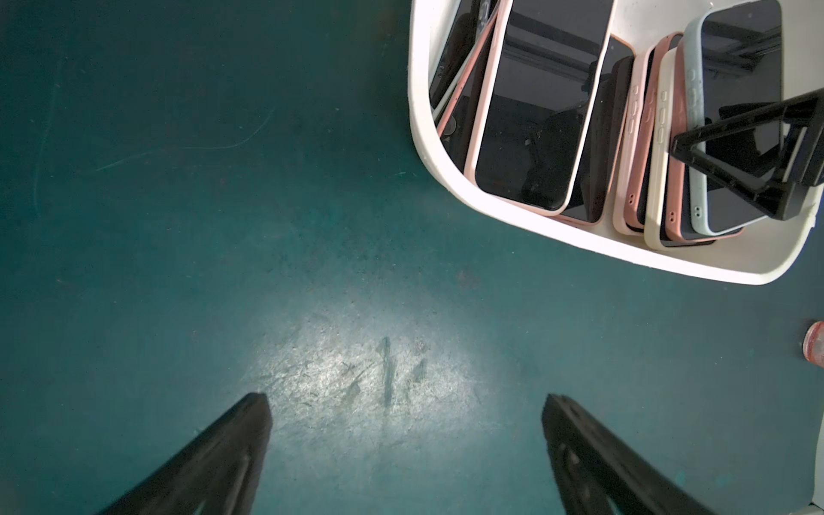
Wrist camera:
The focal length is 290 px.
1. displacement to the phone near (545, 65), fingertip origin, gripper axes
Reply in plain English.
To touch the phone near (545, 65), the robot must shift its gripper 8.3 centimeters to the right, 10.3 centimeters up and 14.0 centimeters forward.
